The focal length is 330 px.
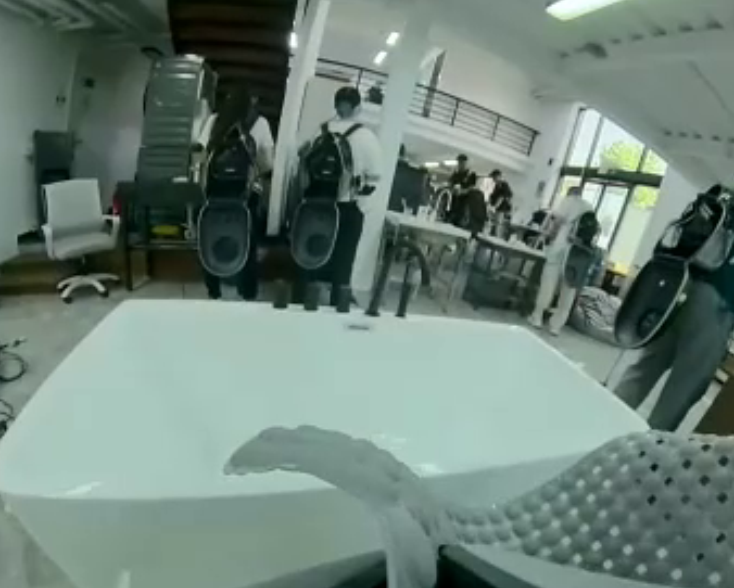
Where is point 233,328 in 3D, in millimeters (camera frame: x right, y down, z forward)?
(-359, 82, 876)

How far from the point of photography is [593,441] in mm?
579

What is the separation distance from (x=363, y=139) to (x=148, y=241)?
198.3cm

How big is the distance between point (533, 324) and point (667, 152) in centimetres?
325.0

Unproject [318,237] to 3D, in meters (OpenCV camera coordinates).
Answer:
(-0.322, -0.375, 2.254)

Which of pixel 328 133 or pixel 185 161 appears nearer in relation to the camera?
pixel 328 133

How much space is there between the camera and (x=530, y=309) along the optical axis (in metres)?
3.72

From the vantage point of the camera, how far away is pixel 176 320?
87.6 cm

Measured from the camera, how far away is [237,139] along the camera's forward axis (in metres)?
1.91

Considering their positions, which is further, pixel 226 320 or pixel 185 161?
pixel 185 161

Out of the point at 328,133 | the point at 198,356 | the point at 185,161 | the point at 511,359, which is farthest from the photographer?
the point at 185,161

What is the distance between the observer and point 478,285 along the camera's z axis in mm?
3603

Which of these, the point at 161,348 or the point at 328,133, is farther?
the point at 328,133

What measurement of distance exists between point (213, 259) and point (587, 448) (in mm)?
2148

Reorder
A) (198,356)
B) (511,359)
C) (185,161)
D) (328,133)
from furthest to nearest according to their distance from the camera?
1. (185,161)
2. (328,133)
3. (511,359)
4. (198,356)

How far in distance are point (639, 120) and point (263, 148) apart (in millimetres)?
4163

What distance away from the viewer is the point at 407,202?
3.23 m

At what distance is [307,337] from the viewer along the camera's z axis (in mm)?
893

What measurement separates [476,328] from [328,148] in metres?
1.55

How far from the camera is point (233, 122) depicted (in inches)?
74.76

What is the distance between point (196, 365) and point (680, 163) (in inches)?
230.31

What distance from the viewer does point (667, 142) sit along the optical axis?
3275 mm

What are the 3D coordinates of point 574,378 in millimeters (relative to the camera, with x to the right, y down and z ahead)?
(670, 248, 898)
